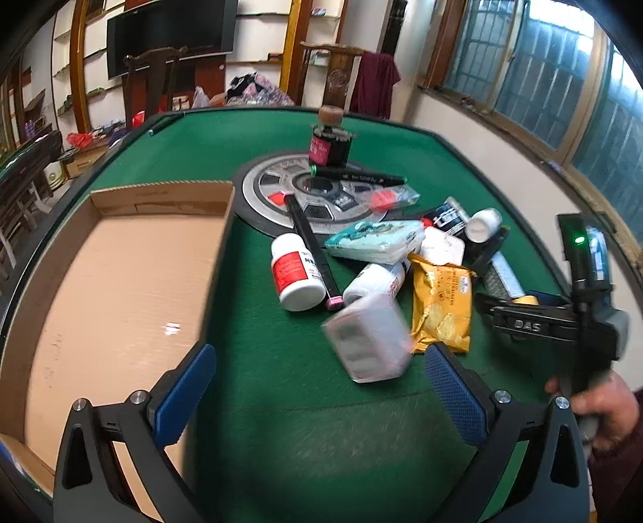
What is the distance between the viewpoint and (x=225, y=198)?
23.2cm

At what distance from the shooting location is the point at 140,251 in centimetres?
19.6

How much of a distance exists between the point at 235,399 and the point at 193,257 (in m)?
0.13

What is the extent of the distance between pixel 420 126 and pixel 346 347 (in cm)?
208.1

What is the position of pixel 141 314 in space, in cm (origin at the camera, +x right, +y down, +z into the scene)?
(-14.3, 3.4, 15.7)

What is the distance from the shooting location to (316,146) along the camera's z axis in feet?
1.02

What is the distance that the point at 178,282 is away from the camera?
18.4cm

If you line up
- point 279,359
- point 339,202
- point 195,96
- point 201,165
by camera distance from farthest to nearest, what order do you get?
point 195,96 → point 201,165 → point 339,202 → point 279,359

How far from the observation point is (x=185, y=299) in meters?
0.17

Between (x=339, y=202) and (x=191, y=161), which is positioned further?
(x=191, y=161)

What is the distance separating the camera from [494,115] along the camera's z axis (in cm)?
101.7

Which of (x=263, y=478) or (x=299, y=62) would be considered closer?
(x=263, y=478)

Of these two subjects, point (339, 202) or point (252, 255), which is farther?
point (339, 202)

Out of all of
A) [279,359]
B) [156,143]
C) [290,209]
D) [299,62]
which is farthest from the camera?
[299,62]

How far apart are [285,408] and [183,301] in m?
0.11

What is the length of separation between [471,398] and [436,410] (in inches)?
4.38

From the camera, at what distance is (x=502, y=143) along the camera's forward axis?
37.27 inches

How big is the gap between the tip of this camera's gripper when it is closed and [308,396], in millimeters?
53

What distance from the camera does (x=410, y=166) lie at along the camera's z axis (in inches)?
16.43

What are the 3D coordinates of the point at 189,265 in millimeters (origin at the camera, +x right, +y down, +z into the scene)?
(-115, -5, 197)

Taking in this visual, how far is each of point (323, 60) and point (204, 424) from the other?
7.341 ft

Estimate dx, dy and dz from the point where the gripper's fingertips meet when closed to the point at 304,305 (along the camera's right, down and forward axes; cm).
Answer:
(-1.2, -0.9, 5.1)

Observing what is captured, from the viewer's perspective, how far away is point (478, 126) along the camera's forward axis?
1088 millimetres

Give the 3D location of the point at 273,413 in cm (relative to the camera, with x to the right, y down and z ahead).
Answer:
(-3.0, 9.1, 13.8)

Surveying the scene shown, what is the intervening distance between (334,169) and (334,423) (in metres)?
0.30

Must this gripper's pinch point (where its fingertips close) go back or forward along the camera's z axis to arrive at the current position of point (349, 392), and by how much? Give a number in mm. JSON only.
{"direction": "forward", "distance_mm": 24}

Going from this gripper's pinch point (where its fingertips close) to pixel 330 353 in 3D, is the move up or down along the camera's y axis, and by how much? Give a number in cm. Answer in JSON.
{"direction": "down", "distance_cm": 2.5}
